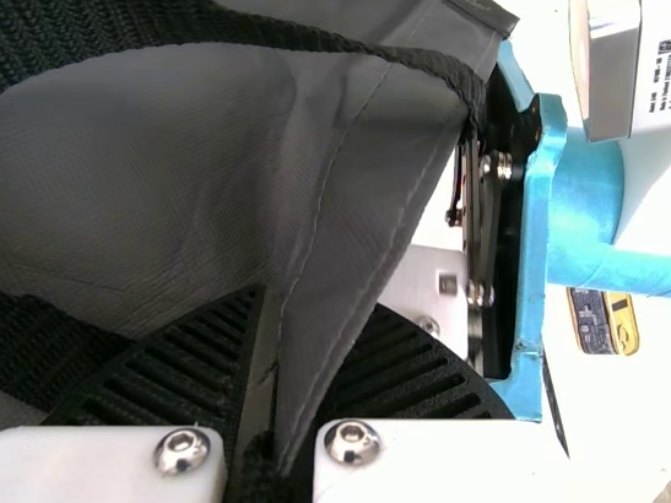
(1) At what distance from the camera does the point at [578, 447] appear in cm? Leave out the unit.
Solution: 54.6
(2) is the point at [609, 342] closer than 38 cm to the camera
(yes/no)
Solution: no
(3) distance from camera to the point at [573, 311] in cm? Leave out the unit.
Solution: 57.5
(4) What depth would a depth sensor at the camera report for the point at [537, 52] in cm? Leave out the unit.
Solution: 63.4
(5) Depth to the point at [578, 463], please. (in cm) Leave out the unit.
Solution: 54.1
